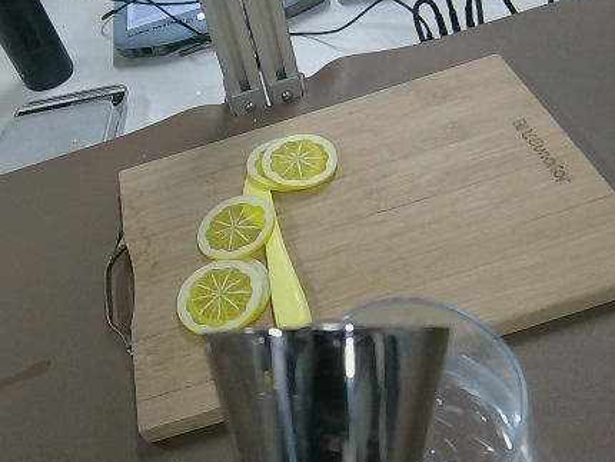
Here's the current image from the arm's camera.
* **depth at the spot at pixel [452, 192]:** 46.4 cm
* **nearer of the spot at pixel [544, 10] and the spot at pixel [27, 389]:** the spot at pixel [27, 389]
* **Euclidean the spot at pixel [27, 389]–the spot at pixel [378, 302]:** 24.2 cm
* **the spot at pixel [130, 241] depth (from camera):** 48.9 cm
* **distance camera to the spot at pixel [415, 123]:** 51.6 cm
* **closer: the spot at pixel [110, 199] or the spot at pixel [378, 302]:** the spot at pixel [378, 302]
